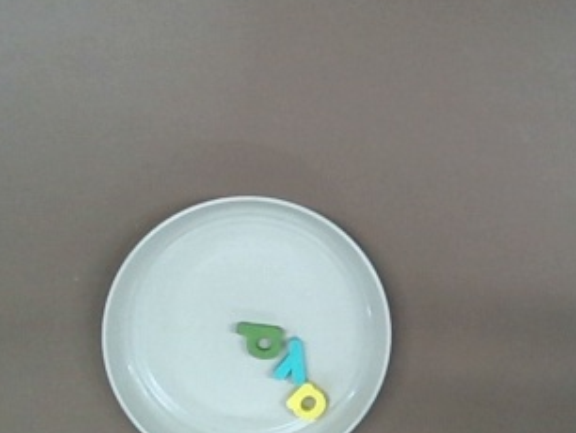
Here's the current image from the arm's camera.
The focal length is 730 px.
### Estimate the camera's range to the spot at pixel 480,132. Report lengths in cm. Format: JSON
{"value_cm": 51.1}

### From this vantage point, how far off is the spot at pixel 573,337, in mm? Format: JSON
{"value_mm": 526}

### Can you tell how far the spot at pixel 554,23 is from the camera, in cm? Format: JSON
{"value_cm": 50.1}

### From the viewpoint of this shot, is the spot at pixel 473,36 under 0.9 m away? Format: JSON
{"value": true}

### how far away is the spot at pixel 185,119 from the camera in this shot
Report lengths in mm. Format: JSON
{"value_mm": 515}

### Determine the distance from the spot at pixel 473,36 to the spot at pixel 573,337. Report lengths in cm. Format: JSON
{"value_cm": 23.3}

